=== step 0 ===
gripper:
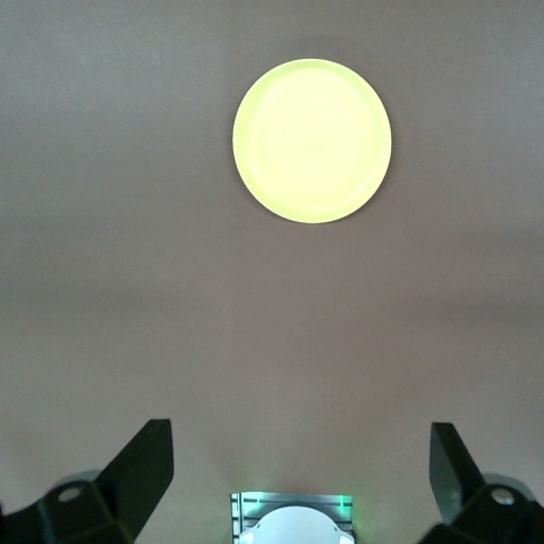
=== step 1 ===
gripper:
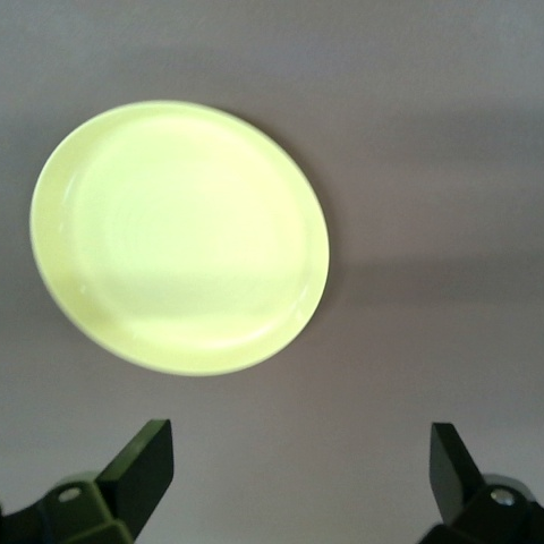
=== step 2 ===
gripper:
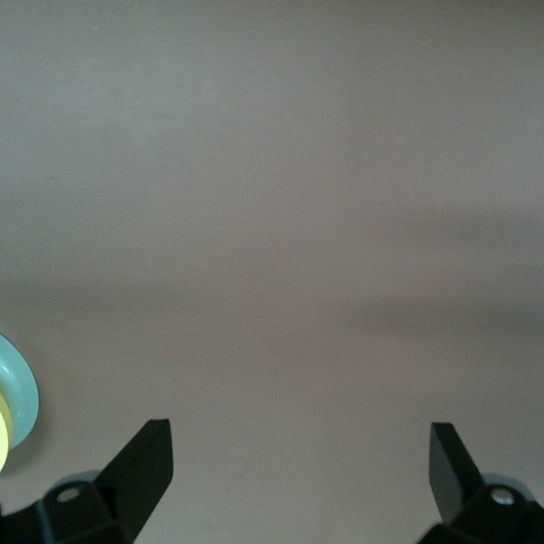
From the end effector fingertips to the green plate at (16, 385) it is 44.6 centimeters.
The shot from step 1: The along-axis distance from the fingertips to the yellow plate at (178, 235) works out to 13.3 centimeters.
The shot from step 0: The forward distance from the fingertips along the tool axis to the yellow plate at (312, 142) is 38.1 centimeters.
